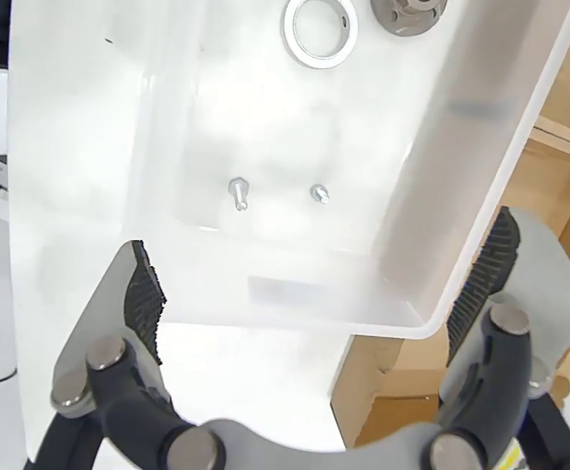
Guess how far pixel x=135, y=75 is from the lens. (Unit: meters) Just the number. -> 0.225
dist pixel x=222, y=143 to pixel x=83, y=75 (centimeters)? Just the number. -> 9.0
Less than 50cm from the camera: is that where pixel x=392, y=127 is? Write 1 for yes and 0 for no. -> 1
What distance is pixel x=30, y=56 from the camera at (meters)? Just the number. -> 0.213
